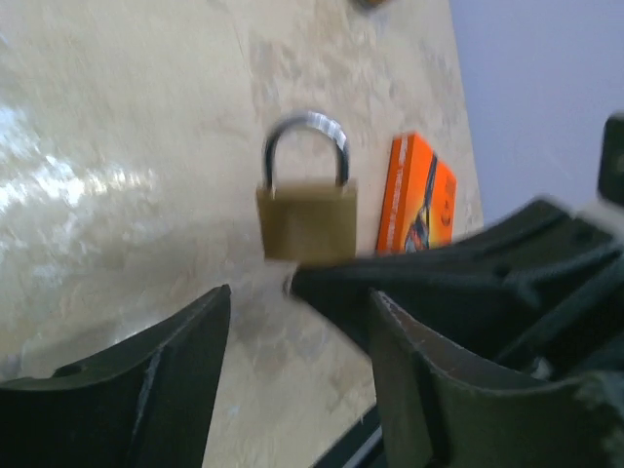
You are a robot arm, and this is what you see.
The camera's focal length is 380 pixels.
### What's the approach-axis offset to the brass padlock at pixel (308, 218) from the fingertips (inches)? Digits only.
0.7

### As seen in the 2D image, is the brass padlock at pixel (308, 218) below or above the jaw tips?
above

